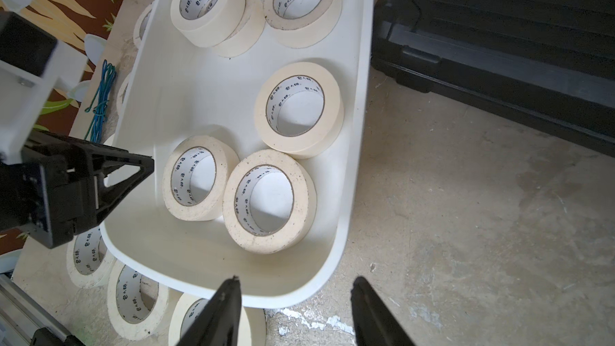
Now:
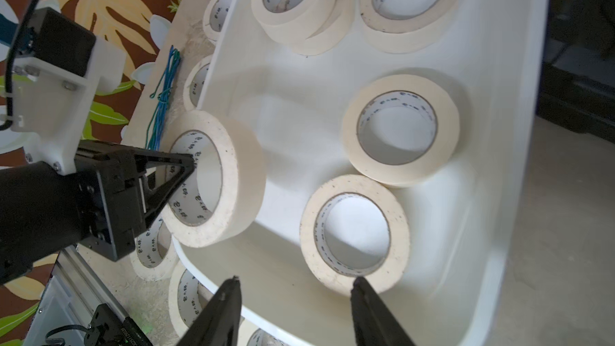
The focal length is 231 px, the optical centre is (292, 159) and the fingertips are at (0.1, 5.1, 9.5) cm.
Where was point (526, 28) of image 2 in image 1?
[362, 14]
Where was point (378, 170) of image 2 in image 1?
[282, 143]
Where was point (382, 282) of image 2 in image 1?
[289, 233]
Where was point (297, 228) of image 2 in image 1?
[220, 206]
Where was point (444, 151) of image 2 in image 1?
[330, 118]
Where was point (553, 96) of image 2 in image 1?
[397, 65]
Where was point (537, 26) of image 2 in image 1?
[368, 11]
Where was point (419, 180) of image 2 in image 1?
[315, 145]
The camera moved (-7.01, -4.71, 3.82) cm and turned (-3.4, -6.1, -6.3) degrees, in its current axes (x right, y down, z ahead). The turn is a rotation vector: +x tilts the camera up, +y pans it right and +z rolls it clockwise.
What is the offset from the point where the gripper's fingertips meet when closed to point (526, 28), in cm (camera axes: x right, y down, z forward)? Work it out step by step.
Match in image 1: (362, 14)
Lens distortion: small
With the camera's turn undone = (362, 14) rotated by (3.4, 6.1, 6.3) degrees = (411, -2)
Shift in x = 411 − 526 = -115 px
Pixels from centre = 411 − 292 = 119 px
Depth = (focal length × move right − pixels from centre × move ahead) / shift = (231 × (-7.01) − 119 × 3.82) / (-115) = (-1619.31 − 454.58) / (-115) = -2073.89 / (-115) = 18.0 cm
Right of the camera ≈ 18.4 cm
Down from the camera ≈ -9.5 cm
Offset = (right, down, depth) − fingertips = (18.4, -9.5, 18.0) − (0.1, 5.1, 9.5) = (18.3, -14.6, 8.5) cm
Between the fingers? no
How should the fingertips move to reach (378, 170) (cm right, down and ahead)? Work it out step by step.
Match in image 1: (282, 143)
Lens distortion: small
With the camera's turn undone = (282, 143) rotated by (3.4, 6.1, 6.3) degrees = (309, 129)
Shift in x = 309 − 378 = -69 px
Pixels from centre = 309 − 292 = 17 px
Depth = (focal length × move right − pixels from centre × move ahead) / shift = (231 × (-7.01) − 17 × 3.82) / (-69) = (-1619.31 − 64.94) / (-69) = -1684.25 / (-69) = 24.4 cm
Right of the camera = (x − centre x) × depth / focal length = (378 − 292) × 24.4 / 231 = 9.1 cm
Down from the camera = (y − centre y) × depth / focal length = (170 − 159) × 24.4 / 231 = 1.2 cm
Offset = (right, down, depth) − fingertips = (9.1, 1.2, 24.4) − (0.1, 5.1, 9.5) = (9.0, -3.9, 14.9) cm
Between the fingers? no
